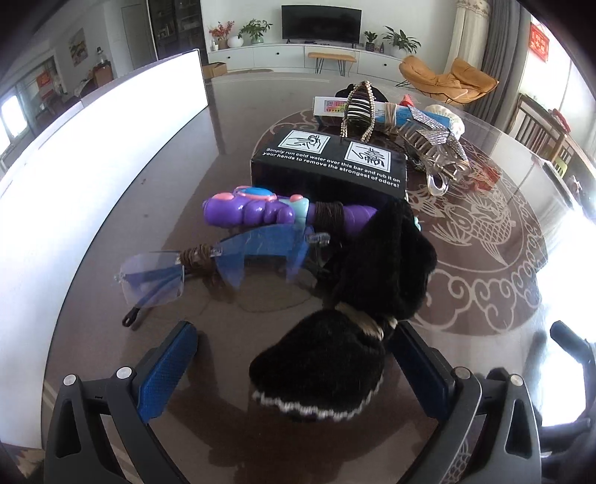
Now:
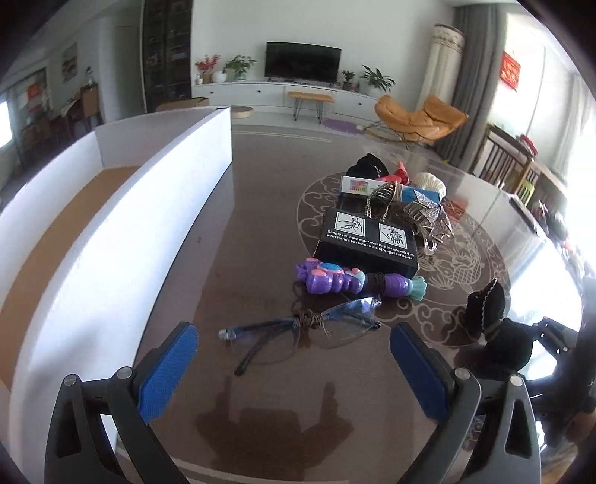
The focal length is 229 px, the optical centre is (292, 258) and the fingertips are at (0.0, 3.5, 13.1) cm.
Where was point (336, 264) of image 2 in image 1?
[269, 190]
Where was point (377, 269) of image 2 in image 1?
[336, 198]
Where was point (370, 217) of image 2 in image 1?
[344, 137]
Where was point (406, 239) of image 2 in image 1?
[391, 162]
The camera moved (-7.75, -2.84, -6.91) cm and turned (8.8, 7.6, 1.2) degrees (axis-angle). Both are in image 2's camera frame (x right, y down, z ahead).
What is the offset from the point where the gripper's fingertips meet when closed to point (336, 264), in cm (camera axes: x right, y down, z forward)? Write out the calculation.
In image 1: (269, 190)
Lens distortion: small
Corrected for the turn = (269, 190) rotated by (-8.8, -7.6, -1.2) degrees = (238, 227)
Disparity in x = 238 − 336 = -98 px
Pixels from centre = 238 − 292 = -54 px
Depth = (focal length × move right − pixels from centre × move ahead) ÷ disparity = (229 × (-7.75) − (-54) × (-6.91)) ÷ (-98) = (-1774.75 − 373.14) ÷ (-98) = -2147.89 ÷ (-98) = 21.9 cm
Right of the camera = (x − centre x) × depth ÷ focal length = (336 − 292) × 21.9 ÷ 229 = 4.2 cm
Down from the camera = (y − centre y) × depth ÷ focal length = (264 − 258) × 21.9 ÷ 229 = 0.6 cm
From the fingertips = (right, down, depth) − fingertips = (4.2, 0.6, 21.9) − (0.0, 3.5, 13.1) = (4.2, -2.9, 8.8) cm
Would closing now pinch that exact spot? no
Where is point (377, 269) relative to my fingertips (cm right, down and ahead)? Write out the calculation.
In image 1: (336, 198)
Lens distortion: small
Corrected for the turn = (336, 198) rotated by (-8.8, -7.6, -1.2) degrees = (303, 235)
Disparity in x = 303 − 377 = -74 px
Pixels from centre = 303 − 292 = 11 px
Depth = (focal length × move right − pixels from centre × move ahead) ÷ disparity = (229 × (-7.75) − 11 × (-6.91)) ÷ (-74) = (-1774.75 − (-76.01)) ÷ (-74) = -1698.74 ÷ (-74) = 23.0 cm
Right of the camera ≈ 9.0 cm
Down from the camera ≈ 1.2 cm
From the fingertips = (right, down, depth) − fingertips = (9.0, 1.2, 23.0) − (0.0, 3.5, 13.1) = (9.0, -2.3, 9.9) cm
Would closing now pinch that exact spot? no
